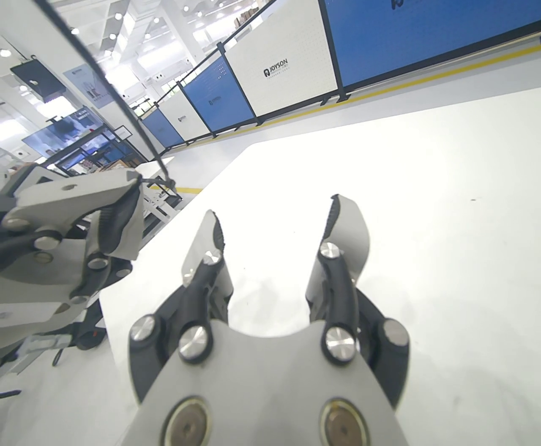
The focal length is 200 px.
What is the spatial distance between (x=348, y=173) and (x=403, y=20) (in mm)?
2038

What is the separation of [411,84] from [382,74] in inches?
11.98

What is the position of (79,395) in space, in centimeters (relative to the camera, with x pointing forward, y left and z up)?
(110.3, 117.1, -109.7)

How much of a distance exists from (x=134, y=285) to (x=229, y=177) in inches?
12.91

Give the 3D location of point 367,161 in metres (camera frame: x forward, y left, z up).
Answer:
(0.315, -0.154, 0.083)

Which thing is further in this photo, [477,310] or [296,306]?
[296,306]

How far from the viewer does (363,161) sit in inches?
12.56

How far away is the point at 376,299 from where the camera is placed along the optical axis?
0.180m

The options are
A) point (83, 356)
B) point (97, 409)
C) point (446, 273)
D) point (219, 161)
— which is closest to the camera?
point (446, 273)

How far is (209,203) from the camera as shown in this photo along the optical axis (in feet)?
1.551

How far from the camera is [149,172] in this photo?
1.280 meters

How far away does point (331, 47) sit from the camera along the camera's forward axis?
1.794 m

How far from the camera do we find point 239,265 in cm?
28.9

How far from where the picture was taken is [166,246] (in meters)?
0.426

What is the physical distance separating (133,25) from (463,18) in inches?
237.80

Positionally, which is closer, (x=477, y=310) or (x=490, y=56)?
(x=477, y=310)

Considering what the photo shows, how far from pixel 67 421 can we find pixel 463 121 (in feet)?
6.828

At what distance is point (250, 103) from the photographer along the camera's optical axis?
262.0 centimetres

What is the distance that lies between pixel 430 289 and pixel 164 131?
15.124 ft

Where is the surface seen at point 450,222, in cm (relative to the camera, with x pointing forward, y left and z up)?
(19.8, -18.3, -1.1)

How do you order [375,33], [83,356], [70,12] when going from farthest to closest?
[70,12] > [375,33] > [83,356]

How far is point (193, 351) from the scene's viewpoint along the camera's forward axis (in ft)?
0.179
